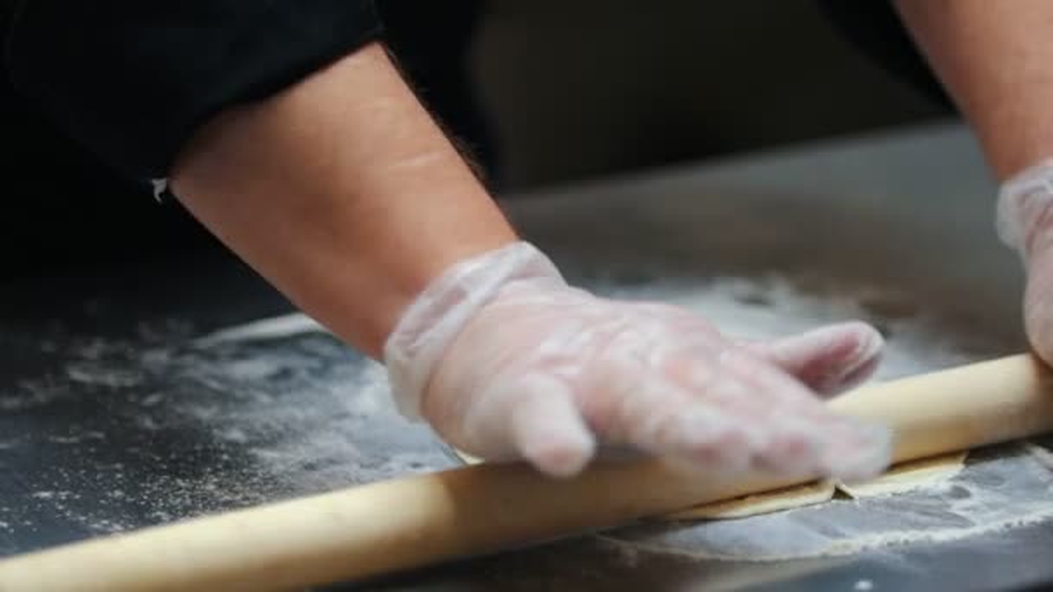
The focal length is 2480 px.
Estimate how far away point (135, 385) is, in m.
1.109
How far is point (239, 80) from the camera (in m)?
0.898
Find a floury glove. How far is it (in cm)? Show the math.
Location: (620, 378)
Edges: (388, 340), (887, 433)
Span in the image = √((887 - 388)² + (433 - 340)²) = 508 px
Actual span ≈ 17.5 cm
Distance = focal length · actual span / span in the image = 2480 · 17.5 / 508 = 85.4 cm
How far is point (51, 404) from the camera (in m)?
1.087
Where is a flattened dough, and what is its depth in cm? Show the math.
Location: (818, 489)
Edges: (465, 461), (963, 464)
Span in the image = √((963 - 465)² + (464 - 461)²) = 498 px
Actual span ≈ 19.0 cm
Distance = focal length · actual span / span in the image = 2480 · 19.0 / 498 = 94.6 cm
